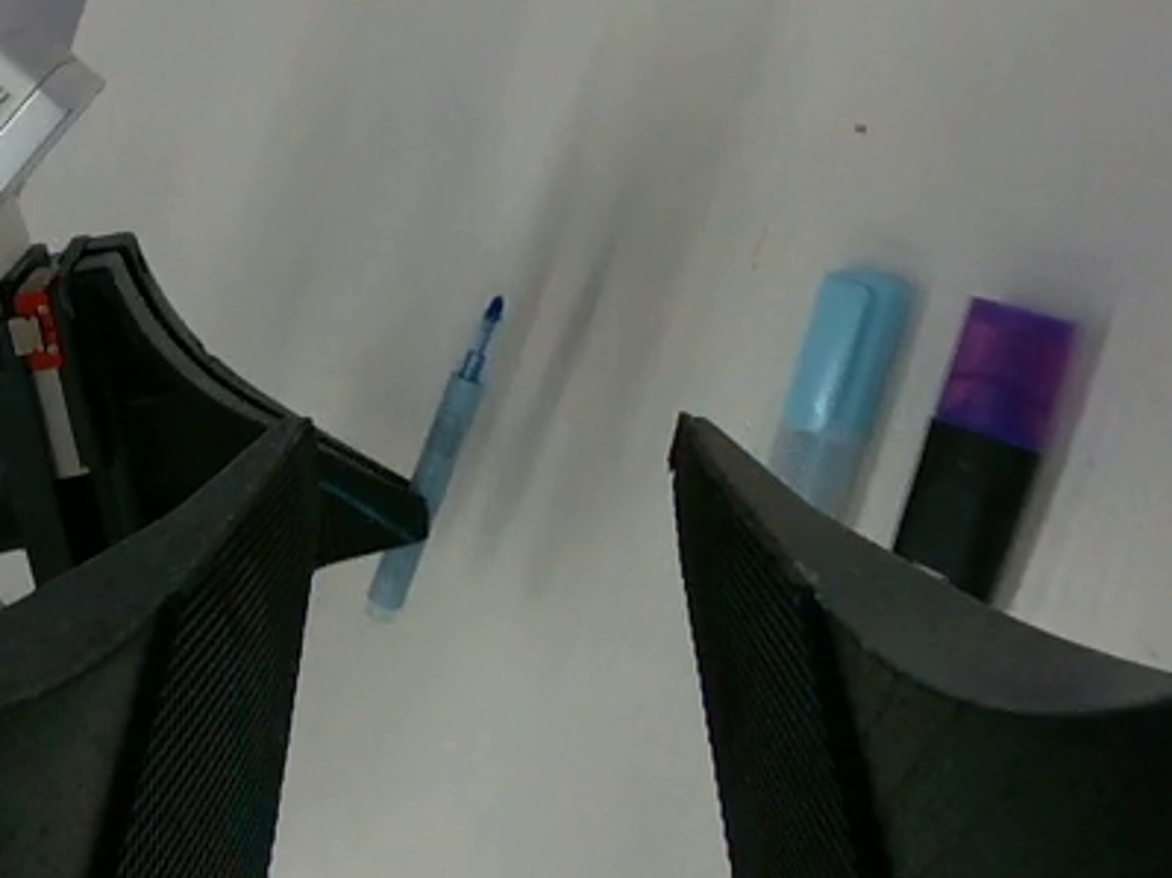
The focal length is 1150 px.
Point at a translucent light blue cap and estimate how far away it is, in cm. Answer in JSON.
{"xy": [862, 306], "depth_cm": 30.0}
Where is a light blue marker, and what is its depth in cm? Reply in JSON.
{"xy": [471, 371], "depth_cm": 40.3}
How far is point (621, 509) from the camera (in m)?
0.356
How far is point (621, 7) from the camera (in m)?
0.401
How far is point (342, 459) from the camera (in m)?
0.324
